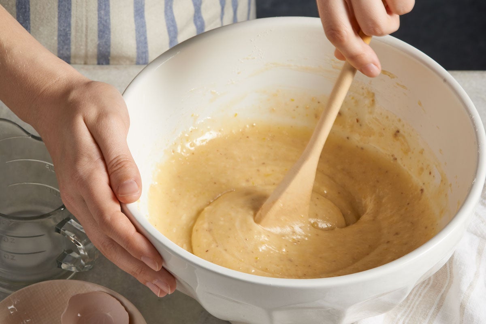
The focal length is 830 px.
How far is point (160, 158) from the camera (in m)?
0.714
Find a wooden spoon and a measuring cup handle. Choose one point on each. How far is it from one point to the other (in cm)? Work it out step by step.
Wooden spoon: at (307, 163), depth ≈ 65.5 cm
Measuring cup handle: at (82, 245), depth ≈ 64.5 cm
Difference in the image plane ≈ 18.8 cm
Depth difference = 65.5 − 64.5 = 1.0 cm
Straight-line distance = √(difference in the image plane² + depth difference²) = √(18.8² + 1.0²) = 18.8 cm
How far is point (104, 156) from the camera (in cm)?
59.8
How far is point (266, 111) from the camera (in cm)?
76.9
